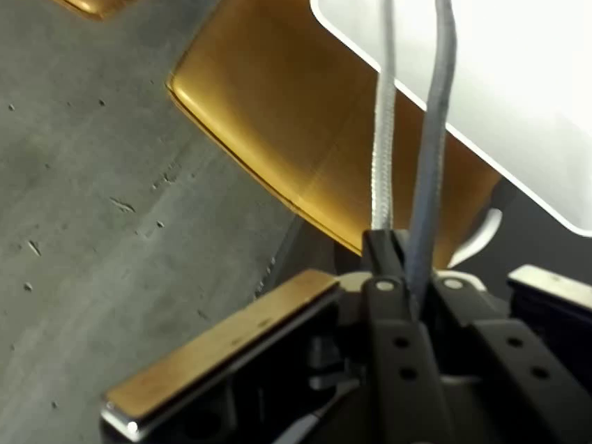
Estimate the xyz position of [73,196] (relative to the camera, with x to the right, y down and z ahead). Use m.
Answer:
(-0.217, -0.025, 0.503)

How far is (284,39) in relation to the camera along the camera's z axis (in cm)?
52.6

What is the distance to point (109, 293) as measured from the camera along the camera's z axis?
0.484 m

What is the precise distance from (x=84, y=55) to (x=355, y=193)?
338 mm

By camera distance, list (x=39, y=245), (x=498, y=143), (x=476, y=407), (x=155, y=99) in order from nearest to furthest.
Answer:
(x=476, y=407), (x=39, y=245), (x=498, y=143), (x=155, y=99)

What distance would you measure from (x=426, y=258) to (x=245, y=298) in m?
0.432

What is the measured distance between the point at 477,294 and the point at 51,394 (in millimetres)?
411

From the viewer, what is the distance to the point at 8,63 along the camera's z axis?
0.521 meters

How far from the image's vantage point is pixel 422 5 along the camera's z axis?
0.551 meters

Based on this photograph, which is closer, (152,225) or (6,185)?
(6,185)

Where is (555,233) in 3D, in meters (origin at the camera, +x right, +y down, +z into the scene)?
(0.554, 0.025, 1.084)

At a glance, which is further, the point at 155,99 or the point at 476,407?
the point at 155,99

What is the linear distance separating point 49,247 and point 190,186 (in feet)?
0.530

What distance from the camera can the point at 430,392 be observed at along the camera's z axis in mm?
83

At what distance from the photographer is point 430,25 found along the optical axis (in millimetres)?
546

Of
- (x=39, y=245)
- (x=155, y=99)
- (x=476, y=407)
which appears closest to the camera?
(x=476, y=407)

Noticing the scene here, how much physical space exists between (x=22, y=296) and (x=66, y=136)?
0.170m

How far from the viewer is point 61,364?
44.1 cm

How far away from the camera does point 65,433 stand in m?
0.424

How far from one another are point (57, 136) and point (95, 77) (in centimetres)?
9.2

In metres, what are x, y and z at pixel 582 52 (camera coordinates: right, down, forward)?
(0.307, -0.182, 0.540)

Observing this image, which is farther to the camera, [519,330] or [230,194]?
[230,194]

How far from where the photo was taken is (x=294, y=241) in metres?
0.618
